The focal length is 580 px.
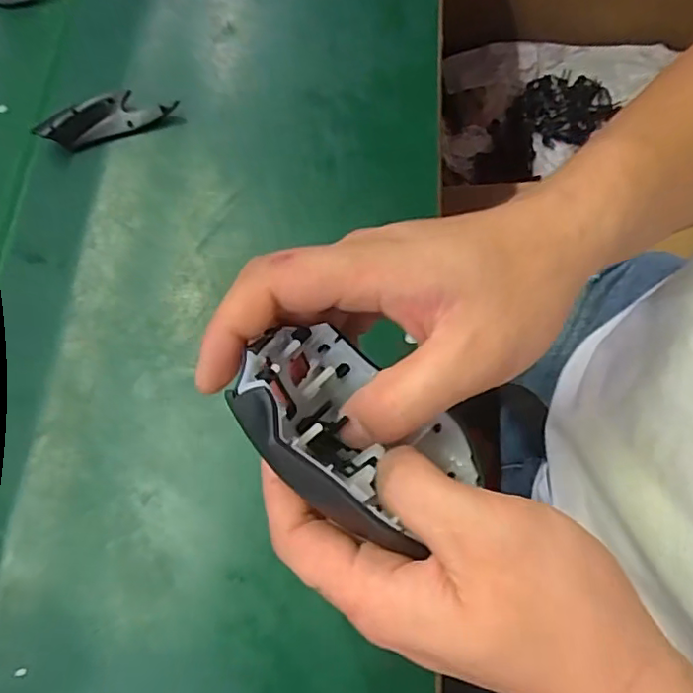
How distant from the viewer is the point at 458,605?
183mm

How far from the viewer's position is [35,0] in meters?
0.47

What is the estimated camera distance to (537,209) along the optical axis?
0.783 feet

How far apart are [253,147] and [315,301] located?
25.1 cm

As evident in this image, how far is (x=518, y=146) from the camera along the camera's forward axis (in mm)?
913

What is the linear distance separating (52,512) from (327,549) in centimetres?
21.0

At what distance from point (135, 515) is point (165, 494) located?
0.02 metres

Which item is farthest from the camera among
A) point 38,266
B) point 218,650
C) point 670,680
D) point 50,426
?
point 38,266

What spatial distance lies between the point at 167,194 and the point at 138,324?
101mm

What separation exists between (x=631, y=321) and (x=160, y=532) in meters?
0.31

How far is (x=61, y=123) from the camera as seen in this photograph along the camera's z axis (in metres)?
0.41

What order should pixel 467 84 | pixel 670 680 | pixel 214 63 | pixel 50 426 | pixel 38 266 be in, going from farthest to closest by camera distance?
1. pixel 467 84
2. pixel 214 63
3. pixel 38 266
4. pixel 50 426
5. pixel 670 680

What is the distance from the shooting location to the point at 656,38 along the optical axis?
0.96 meters

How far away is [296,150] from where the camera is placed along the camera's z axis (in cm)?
42.7

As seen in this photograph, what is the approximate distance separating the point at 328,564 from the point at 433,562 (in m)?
0.04

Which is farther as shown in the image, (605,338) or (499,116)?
(499,116)

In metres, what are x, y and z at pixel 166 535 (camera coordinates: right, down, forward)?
(-0.104, 0.109, 0.335)

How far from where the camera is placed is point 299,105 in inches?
17.28

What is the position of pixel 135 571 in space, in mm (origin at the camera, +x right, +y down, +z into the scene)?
(-119, 127, 329)

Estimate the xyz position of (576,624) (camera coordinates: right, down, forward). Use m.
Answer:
(0.070, 0.085, 0.177)

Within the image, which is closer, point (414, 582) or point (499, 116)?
point (414, 582)

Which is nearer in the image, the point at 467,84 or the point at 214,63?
the point at 214,63

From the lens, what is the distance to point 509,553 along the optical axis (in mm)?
181
